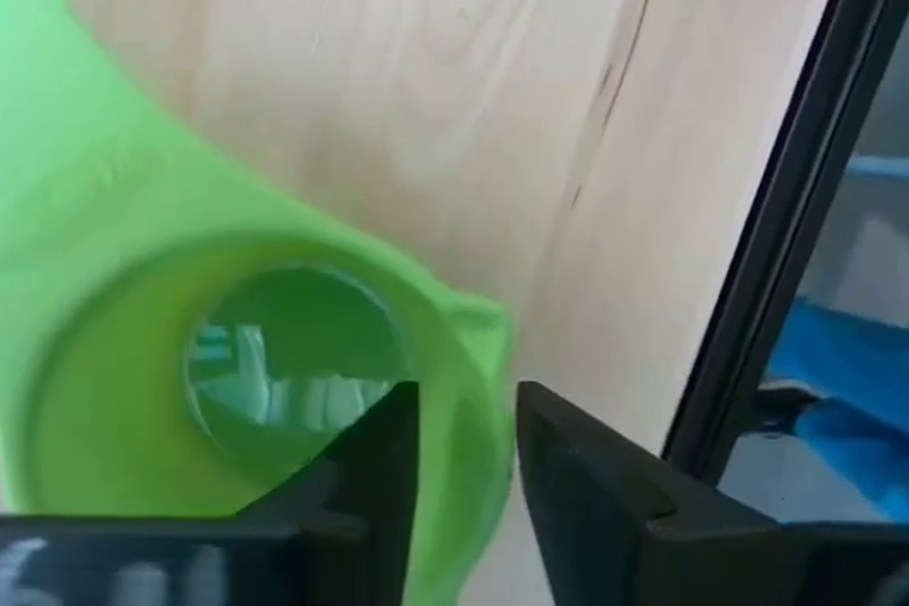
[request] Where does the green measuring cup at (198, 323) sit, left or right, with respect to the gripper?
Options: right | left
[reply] left
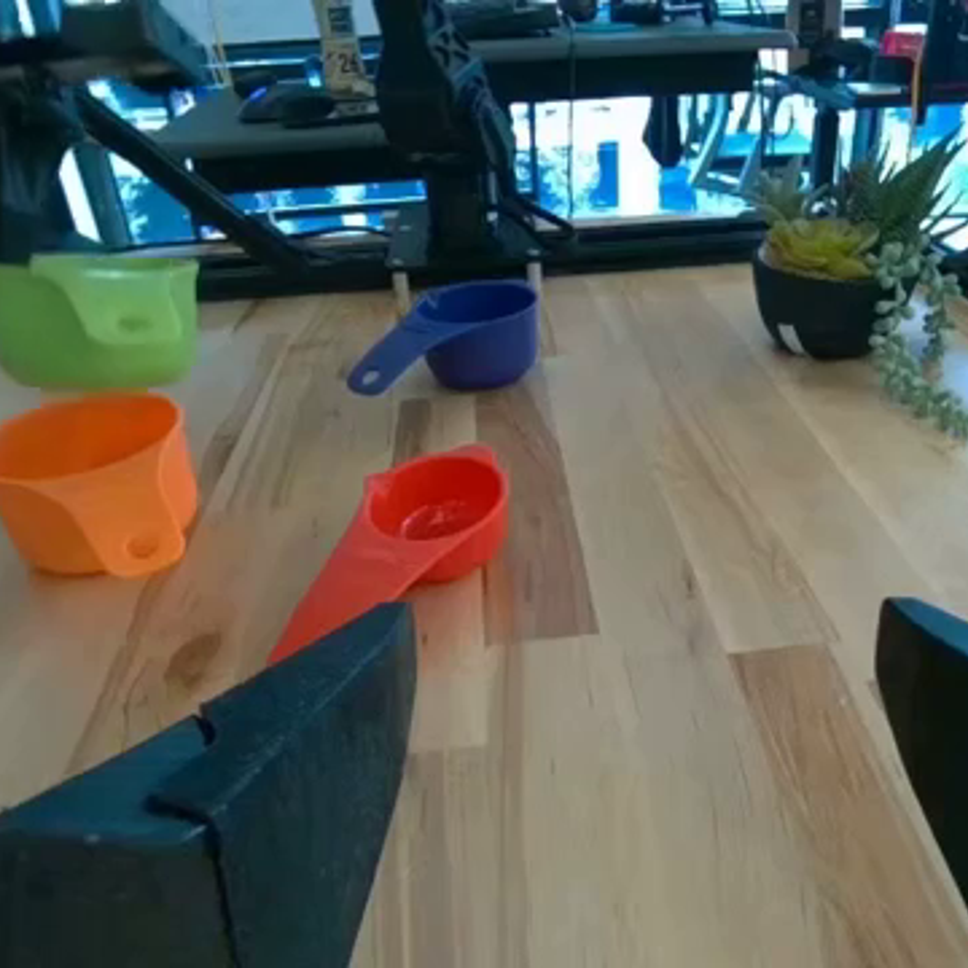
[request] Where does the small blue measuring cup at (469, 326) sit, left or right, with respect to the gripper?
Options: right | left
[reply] left
